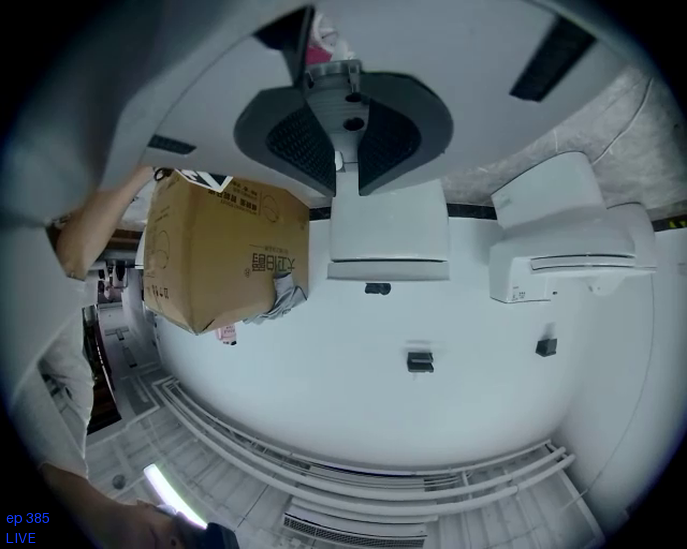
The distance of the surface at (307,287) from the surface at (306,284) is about 39 millimetres.
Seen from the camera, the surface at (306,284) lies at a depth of 1084 millimetres.
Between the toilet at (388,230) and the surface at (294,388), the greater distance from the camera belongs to the surface at (294,388).
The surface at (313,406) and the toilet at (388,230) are 1538 millimetres apart.
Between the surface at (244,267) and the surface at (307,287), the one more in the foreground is the surface at (244,267).
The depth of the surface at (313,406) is 1141 millimetres.
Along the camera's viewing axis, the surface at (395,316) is 1007 millimetres out.
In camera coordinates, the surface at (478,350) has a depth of 877 millimetres.
